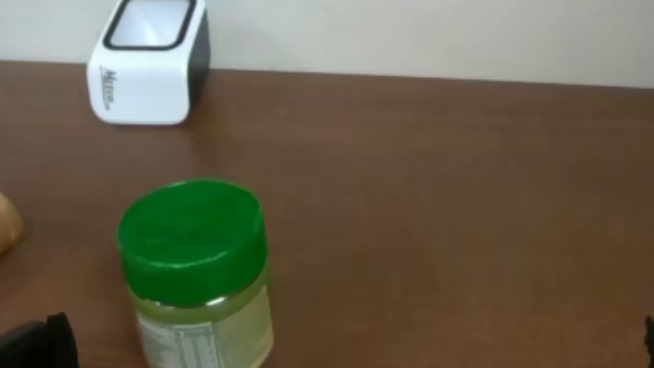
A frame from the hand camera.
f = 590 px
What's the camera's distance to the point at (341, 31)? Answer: 60.7 centimetres
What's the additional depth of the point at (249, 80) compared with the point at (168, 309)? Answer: 36.0 centimetres
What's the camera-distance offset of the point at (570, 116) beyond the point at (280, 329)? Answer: 21.0 centimetres
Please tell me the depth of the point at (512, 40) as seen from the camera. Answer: 58.5 centimetres
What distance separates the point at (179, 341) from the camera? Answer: 27.2 centimetres
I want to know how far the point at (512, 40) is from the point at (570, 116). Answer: 10.2 centimetres
